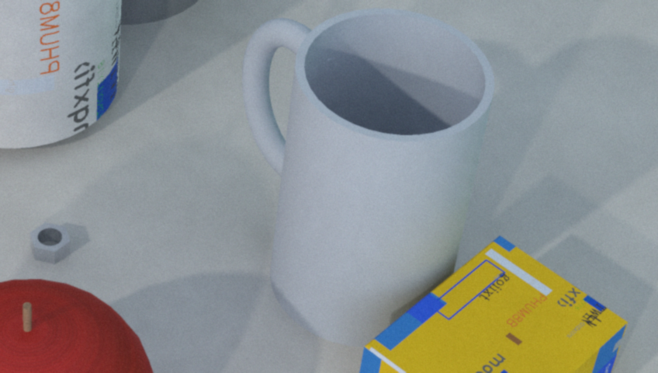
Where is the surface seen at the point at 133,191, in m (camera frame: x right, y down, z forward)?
(-0.073, 0.002, 0.699)

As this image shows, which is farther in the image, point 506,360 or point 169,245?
point 169,245

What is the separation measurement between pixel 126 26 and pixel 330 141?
0.20 metres

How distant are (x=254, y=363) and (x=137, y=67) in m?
0.16

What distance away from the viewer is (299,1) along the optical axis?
0.79m

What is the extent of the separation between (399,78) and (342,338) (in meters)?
0.09

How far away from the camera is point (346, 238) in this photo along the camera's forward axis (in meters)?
0.62

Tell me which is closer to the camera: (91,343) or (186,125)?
(91,343)

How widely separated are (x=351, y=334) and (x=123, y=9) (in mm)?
187

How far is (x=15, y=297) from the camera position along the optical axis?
0.56 meters

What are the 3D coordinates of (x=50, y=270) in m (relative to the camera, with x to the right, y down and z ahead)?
(-0.099, 0.030, 0.667)

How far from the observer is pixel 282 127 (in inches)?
28.84

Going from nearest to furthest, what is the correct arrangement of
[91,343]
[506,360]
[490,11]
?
[91,343] < [506,360] < [490,11]

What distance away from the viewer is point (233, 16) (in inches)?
30.59

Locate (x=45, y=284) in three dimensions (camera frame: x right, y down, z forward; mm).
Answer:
(-86, 30, 573)

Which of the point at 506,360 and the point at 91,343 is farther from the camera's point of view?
the point at 506,360

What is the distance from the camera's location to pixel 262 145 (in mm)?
682

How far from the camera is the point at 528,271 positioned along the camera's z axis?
64.6 cm

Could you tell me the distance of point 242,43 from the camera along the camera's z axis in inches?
30.13

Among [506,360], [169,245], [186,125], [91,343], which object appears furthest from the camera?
[186,125]

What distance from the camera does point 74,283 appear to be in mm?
664

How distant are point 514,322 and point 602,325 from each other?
3.0 centimetres
